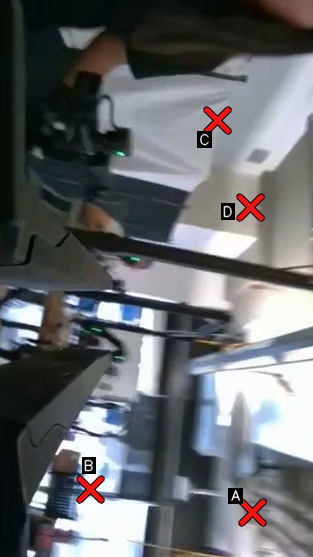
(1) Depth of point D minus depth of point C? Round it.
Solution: Taking point C as the reference, point D is farther away by 80 centimetres.
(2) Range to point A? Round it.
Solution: The depth of point A is 312 centimetres.
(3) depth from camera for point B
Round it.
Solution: In this image, the depth of point B is roughly 342 centimetres.
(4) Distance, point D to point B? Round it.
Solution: The vector from point D to point B has a length of 342 centimetres.
